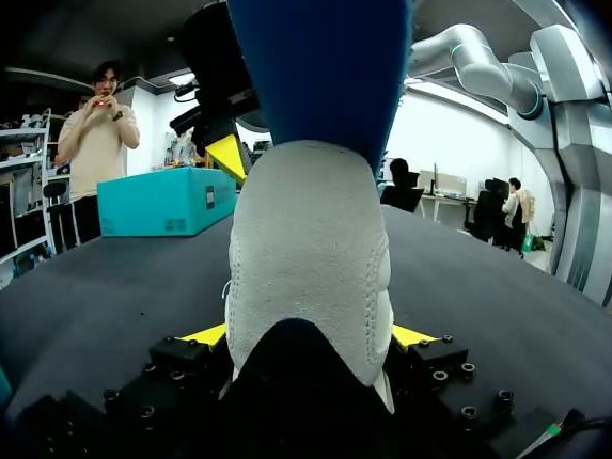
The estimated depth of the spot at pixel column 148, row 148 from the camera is 2919 millimetres.
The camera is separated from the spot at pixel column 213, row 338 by 80 millimetres.
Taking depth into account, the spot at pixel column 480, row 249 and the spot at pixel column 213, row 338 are 489 millimetres apart.
